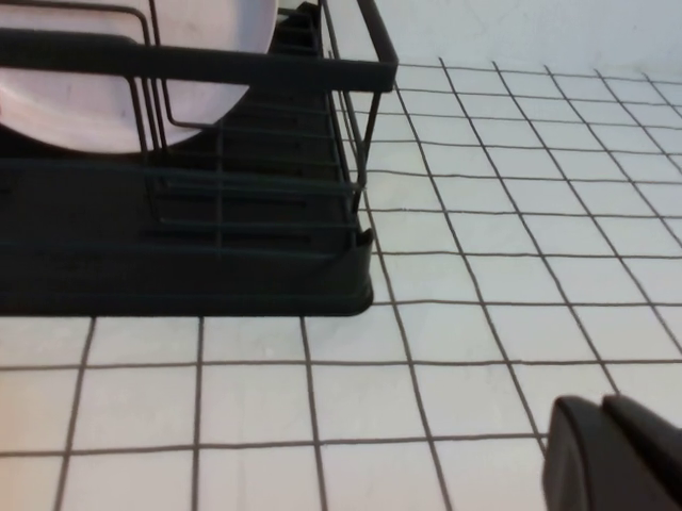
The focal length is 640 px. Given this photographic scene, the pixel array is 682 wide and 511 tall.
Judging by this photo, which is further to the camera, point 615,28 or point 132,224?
point 615,28

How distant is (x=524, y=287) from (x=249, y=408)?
0.606ft

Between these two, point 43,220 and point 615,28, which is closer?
point 43,220

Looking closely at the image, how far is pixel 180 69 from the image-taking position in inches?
9.56

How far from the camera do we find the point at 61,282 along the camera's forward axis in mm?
326

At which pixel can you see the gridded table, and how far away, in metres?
(480, 267), 0.396 metres

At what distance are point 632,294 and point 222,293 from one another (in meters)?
0.25

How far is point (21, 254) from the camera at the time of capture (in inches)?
13.01

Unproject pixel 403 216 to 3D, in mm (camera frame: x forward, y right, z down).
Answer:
(421, 47, -30)

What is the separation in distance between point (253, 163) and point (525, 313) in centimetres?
19.5

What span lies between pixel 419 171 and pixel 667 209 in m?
0.18

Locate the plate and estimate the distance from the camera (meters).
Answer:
(64,118), 0.401 meters

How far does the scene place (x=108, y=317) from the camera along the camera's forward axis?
0.33m

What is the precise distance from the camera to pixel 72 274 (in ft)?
1.08

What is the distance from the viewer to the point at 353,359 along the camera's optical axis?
1.091 ft

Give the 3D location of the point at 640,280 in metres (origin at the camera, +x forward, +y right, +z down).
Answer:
(0.409, 0.194, 0.011)

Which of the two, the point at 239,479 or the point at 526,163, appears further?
the point at 526,163

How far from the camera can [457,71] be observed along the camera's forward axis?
0.58 metres

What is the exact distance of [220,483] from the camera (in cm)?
27.6
